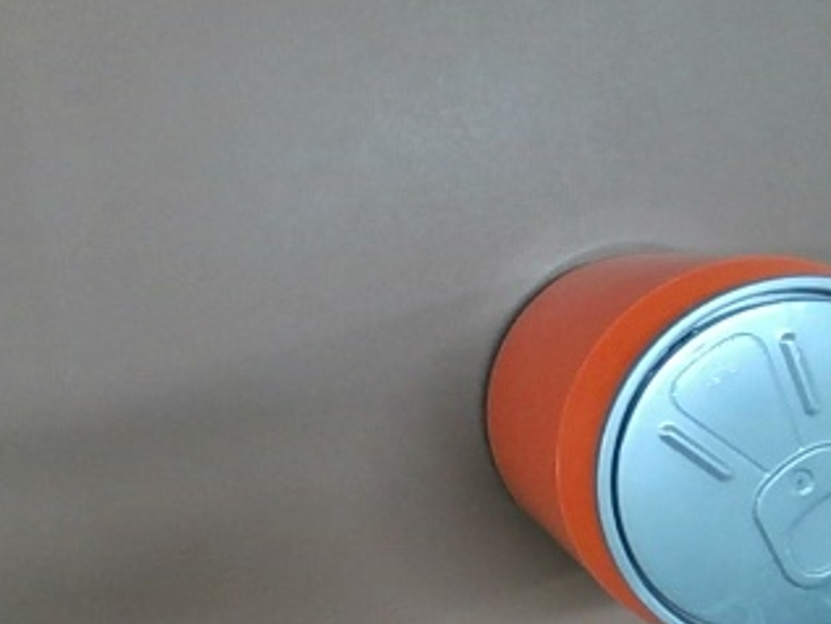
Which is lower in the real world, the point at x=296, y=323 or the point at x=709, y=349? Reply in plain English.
The point at x=296, y=323 is lower.
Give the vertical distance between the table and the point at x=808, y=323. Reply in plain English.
It's 20.4 cm up.
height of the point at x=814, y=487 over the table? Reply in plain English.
It's 20.4 cm up.
